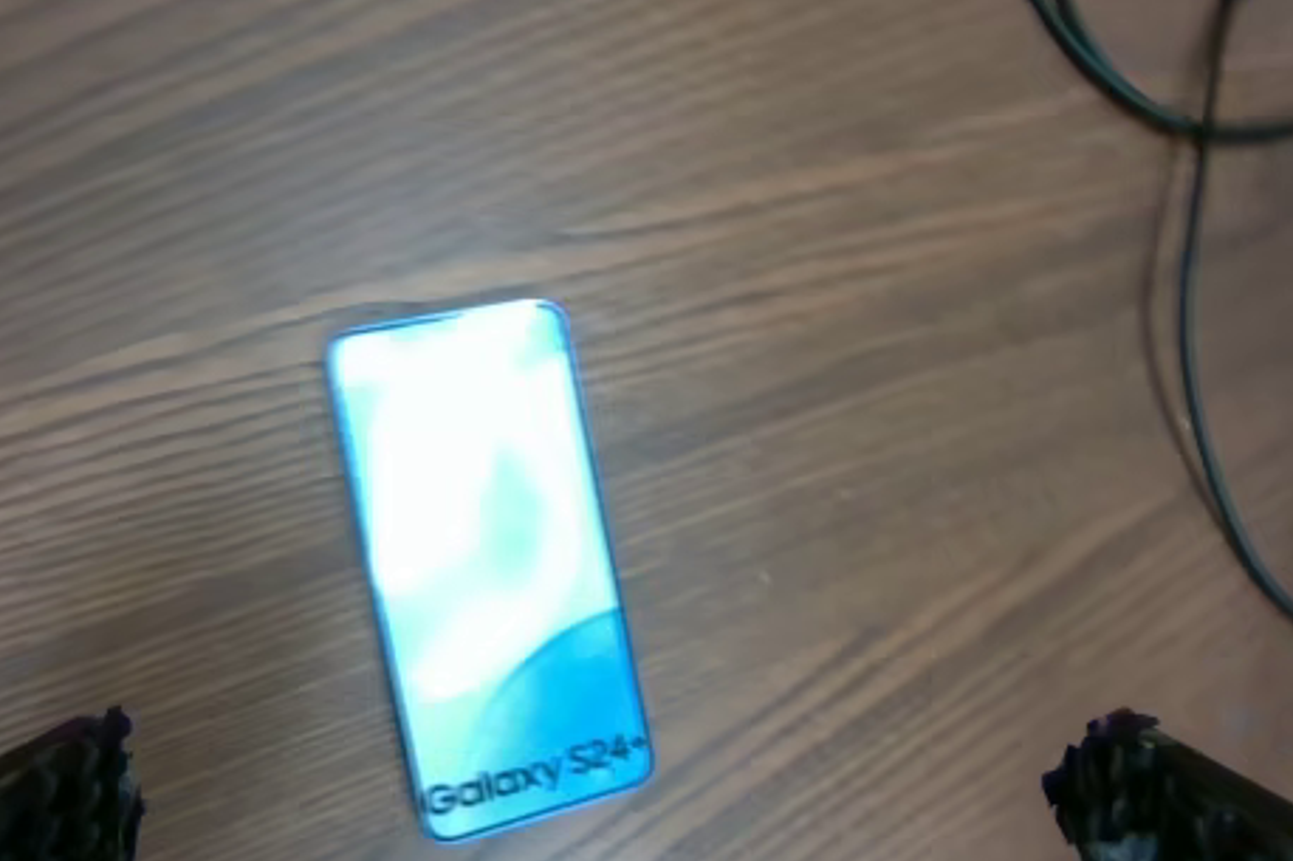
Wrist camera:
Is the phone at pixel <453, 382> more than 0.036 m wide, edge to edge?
yep

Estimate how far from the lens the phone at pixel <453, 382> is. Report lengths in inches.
11 in

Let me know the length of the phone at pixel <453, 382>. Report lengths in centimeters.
16 cm

